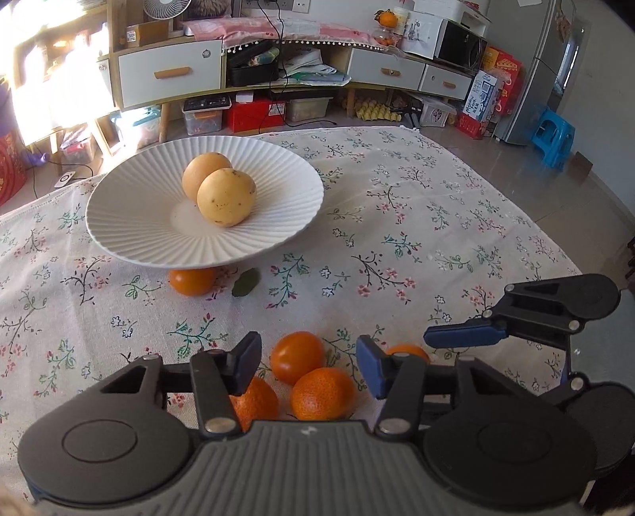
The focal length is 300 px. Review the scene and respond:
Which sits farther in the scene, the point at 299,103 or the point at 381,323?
the point at 299,103

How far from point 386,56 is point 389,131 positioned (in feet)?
3.14

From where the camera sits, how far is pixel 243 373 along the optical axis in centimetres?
10.8

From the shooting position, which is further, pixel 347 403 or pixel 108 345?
pixel 108 345

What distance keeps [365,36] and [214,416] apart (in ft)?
4.77

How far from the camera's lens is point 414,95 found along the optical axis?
1.36m

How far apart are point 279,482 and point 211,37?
1117 millimetres

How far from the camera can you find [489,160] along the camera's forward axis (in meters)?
1.41

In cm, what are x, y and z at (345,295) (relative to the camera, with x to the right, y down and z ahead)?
(2.8, 1.9, 22.6)

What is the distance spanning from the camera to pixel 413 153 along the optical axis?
16.90 inches

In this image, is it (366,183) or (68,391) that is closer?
(68,391)

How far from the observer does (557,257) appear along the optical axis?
1.033 feet

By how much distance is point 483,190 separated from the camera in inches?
15.48

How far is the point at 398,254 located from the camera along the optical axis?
10.43 inches

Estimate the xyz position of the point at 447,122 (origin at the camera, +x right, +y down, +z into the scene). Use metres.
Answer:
(0.884, -0.941, 1.554)

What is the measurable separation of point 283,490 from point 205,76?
1.13 metres

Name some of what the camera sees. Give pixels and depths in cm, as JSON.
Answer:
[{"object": "white ribbed plate", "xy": [131, 222], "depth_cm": 21.6}, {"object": "green leaf", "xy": [245, 282], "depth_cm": 22.9}, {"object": "floral cloth", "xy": [417, 222], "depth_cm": 30.3}]

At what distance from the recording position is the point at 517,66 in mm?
1143
